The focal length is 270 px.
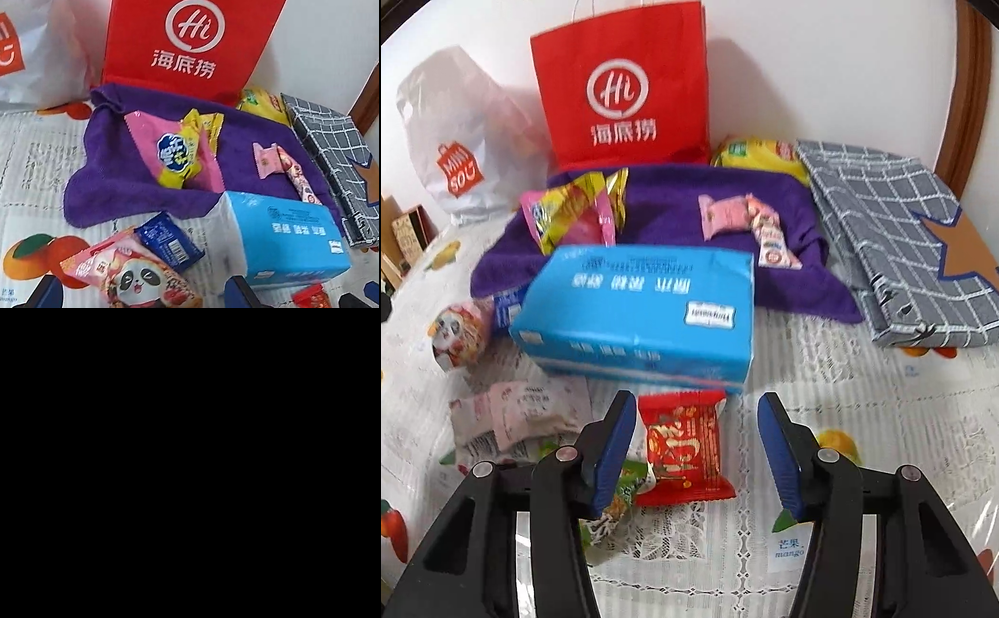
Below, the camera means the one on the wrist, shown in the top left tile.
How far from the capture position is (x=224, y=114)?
44.3cm

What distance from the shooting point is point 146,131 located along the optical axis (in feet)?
0.880

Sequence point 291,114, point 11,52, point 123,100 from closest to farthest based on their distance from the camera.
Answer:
point 11,52
point 123,100
point 291,114

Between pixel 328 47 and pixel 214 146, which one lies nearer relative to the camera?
pixel 214 146

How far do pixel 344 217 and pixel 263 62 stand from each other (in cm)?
35.0

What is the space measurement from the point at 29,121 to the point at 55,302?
0.989 feet

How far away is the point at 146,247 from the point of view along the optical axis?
0.215 m

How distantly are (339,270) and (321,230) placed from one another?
5.1 cm

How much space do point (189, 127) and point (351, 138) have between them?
18.64 inches

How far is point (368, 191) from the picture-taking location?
476 millimetres

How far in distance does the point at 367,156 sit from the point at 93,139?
605mm

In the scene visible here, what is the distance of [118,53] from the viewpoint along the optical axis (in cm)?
35.6

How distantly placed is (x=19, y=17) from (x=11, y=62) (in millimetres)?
61

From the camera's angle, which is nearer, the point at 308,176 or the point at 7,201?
the point at 7,201

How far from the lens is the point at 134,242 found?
19.8 centimetres

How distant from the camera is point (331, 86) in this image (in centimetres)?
62.7

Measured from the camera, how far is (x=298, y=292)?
247 millimetres

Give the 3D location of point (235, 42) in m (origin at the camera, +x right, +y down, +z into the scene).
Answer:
(0.074, -0.170, 0.375)

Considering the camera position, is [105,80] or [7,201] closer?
[7,201]

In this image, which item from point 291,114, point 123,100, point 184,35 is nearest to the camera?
point 184,35

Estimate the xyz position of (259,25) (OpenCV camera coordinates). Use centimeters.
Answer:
(11.0, -19.5, 36.0)

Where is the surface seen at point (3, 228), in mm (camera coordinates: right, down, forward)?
(-170, 62, 193)

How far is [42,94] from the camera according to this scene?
0.320 m
